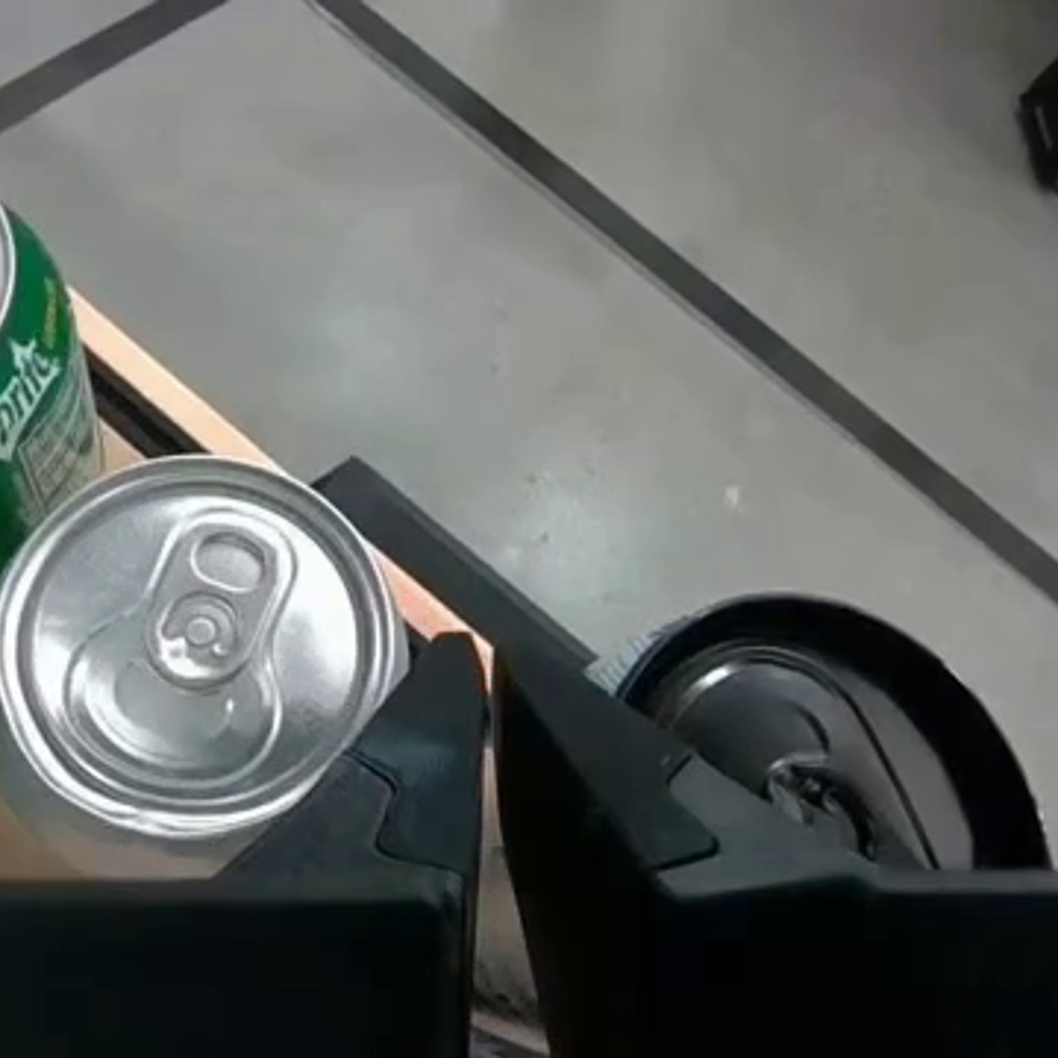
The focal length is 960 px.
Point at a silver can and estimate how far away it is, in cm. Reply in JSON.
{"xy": [195, 648], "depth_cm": 12.9}
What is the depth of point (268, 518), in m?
0.139
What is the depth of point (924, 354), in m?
1.649
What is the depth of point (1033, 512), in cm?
156.0
